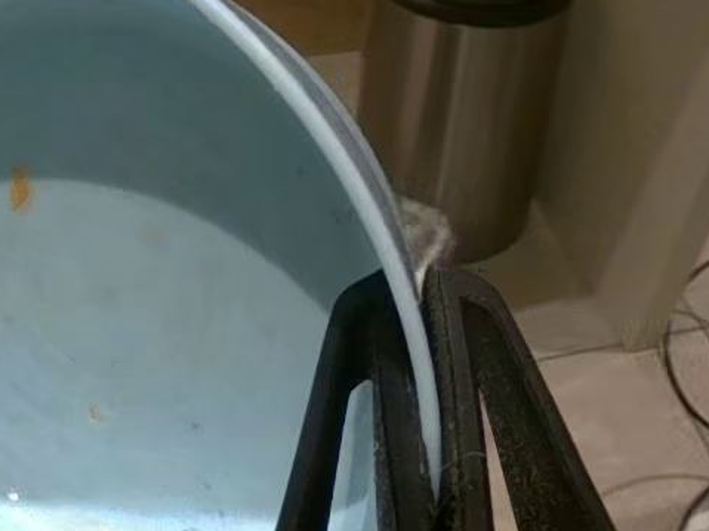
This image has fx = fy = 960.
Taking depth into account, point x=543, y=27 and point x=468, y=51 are 7.6 centimetres apart.
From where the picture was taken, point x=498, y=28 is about 90.9 centimetres away.
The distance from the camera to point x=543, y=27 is 92.8 centimetres.
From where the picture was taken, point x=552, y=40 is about 95.7 centimetres away.
